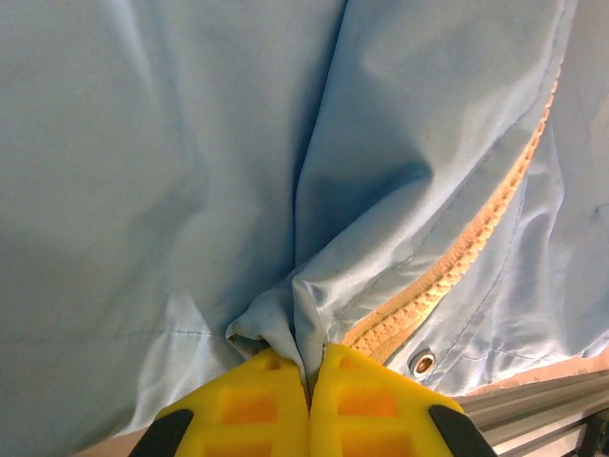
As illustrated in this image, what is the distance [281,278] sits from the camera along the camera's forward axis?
4.31 inches

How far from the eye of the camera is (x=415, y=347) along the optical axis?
149 millimetres

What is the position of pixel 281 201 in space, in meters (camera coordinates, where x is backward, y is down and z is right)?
(-0.105, -0.007, -0.007)

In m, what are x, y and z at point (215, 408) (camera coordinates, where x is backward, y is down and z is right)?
(-0.065, 0.032, -0.016)

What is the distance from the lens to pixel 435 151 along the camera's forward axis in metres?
0.11

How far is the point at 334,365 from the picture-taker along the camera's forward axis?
80 millimetres

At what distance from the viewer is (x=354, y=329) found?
0.11 metres

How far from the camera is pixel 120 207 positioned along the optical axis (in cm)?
8.1

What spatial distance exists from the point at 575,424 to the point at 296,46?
0.40 metres

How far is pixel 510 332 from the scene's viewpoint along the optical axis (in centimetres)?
20.2

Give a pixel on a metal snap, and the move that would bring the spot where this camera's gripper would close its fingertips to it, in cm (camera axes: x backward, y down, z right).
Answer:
(422, 362), offset (-6.4, 2.2, 4.8)

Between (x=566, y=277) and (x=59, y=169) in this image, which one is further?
(x=566, y=277)

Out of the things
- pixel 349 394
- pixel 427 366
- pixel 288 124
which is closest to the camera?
pixel 349 394

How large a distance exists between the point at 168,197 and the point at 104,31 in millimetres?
35

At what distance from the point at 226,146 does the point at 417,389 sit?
6.8 centimetres

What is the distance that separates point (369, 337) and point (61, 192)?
0.09 meters

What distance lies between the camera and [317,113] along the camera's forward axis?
10.7 centimetres

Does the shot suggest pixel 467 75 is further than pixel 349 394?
Yes
